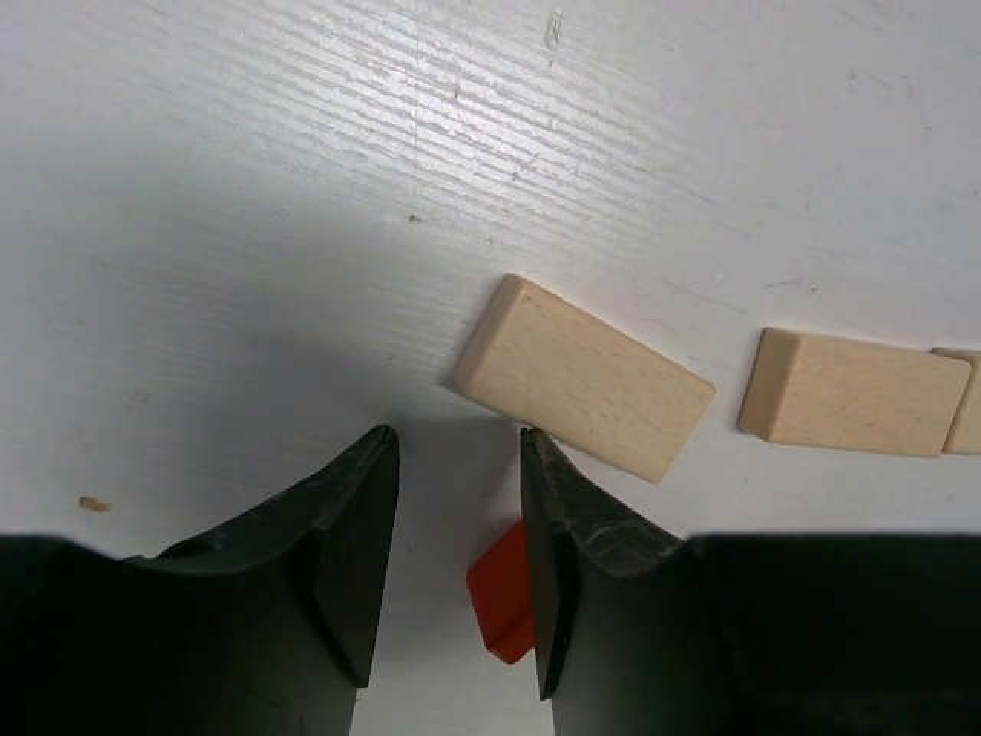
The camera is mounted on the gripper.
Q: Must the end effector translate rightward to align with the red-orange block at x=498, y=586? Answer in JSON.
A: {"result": true}
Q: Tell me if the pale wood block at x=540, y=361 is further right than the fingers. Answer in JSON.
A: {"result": true}
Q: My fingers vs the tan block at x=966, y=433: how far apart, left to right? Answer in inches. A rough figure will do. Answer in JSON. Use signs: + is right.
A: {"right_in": 6}
